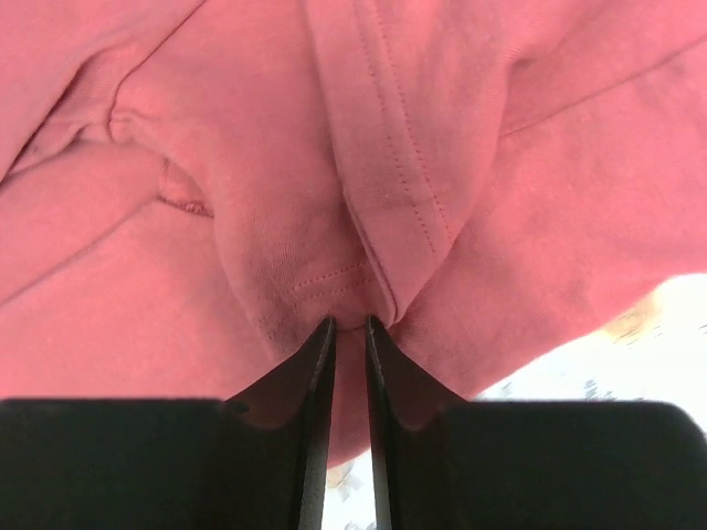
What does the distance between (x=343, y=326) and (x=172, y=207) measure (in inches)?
2.70

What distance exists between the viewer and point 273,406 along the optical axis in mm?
74

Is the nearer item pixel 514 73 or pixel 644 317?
pixel 514 73

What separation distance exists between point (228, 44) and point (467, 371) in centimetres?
12.9

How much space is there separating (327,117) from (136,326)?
96mm

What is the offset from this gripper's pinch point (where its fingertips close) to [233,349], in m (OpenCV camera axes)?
(-0.041, 0.009, 0.003)

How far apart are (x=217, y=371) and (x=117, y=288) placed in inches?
1.74

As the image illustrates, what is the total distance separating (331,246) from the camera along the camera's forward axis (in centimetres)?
13.7

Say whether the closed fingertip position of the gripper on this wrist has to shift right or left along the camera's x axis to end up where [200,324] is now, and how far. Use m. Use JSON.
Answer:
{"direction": "left", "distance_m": 0.052}

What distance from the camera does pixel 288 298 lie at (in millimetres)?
138

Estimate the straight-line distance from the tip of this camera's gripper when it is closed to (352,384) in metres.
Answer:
0.02

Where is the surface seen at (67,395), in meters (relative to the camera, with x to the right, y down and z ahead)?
(-0.102, 0.045, 0.153)

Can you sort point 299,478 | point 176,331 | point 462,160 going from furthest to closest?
point 176,331
point 462,160
point 299,478

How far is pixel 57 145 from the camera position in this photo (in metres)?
0.14

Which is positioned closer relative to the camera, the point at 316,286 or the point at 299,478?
the point at 299,478

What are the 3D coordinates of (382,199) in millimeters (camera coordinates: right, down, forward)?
(9, -21, 129)

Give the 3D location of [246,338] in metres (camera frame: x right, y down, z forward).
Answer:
(-0.037, 0.024, 0.151)

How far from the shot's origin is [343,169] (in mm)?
130

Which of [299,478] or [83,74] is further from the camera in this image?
[83,74]

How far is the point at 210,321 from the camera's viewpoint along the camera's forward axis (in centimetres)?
15.0

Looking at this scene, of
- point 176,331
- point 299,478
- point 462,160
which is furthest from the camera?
point 176,331

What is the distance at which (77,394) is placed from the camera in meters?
0.15

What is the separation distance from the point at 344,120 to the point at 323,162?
0.56 inches

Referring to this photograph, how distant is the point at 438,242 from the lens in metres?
0.13

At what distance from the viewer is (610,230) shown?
136 millimetres

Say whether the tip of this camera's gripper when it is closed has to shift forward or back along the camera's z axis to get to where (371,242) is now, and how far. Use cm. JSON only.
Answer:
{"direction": "back", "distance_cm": 2.0}

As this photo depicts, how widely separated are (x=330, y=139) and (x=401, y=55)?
31 millimetres
